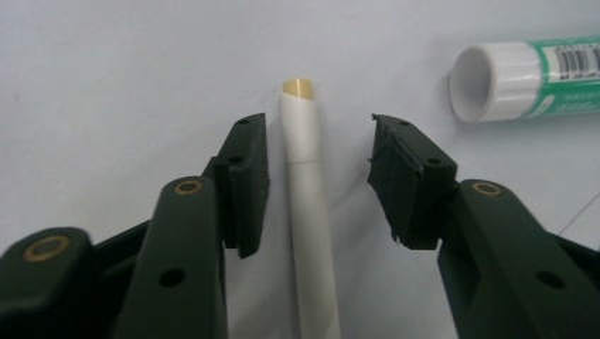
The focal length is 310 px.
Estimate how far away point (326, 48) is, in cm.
11.2
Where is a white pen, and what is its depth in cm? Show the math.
Pixel: (307, 212)
Edges: (291, 211), (328, 207)
Size in the image = sqrt((328 - 291)^2 + (211 - 207)^2) = 37 px
Real size: about 1.2 cm
Depth = focal length * real size / size in the image = 310 * 1.2 / 37 = 10.1 cm
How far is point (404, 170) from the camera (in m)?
0.076
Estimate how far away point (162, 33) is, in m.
0.110
